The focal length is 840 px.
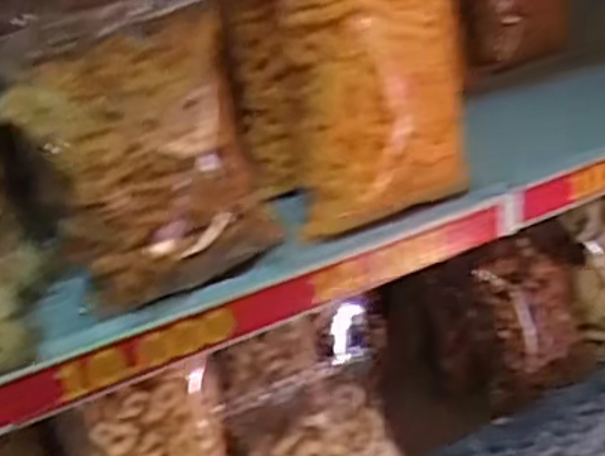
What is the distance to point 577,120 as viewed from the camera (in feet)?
2.649

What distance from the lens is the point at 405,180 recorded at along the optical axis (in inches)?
19.24

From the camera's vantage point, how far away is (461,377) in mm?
879

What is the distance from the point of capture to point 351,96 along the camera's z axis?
1.517 feet

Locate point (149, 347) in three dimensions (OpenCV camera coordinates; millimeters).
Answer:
(-76, 59, 423)

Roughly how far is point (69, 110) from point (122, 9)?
0.058m

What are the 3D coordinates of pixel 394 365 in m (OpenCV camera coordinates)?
(0.098, 0.145, 0.900)

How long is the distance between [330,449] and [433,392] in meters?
0.246

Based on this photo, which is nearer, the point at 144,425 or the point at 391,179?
the point at 391,179

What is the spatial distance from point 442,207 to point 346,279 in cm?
9.9

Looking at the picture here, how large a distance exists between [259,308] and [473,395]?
0.492 metres

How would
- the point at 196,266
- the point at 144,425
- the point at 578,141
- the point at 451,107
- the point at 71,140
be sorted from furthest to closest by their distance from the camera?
the point at 578,141 > the point at 144,425 > the point at 451,107 > the point at 196,266 > the point at 71,140

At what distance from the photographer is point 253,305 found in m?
0.447

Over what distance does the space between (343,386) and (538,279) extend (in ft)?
0.742

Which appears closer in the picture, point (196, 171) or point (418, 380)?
point (196, 171)

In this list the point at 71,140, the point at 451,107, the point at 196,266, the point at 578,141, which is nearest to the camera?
the point at 71,140

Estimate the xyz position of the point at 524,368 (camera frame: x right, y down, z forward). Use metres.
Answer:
(0.215, 0.135, 0.815)

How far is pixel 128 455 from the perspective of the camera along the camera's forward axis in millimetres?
646

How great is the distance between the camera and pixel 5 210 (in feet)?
1.462

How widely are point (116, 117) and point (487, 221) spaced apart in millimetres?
229

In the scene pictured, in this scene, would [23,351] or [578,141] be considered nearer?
[23,351]

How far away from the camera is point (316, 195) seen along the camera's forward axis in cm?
48.9

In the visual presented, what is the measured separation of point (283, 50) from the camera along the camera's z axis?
48.8 centimetres
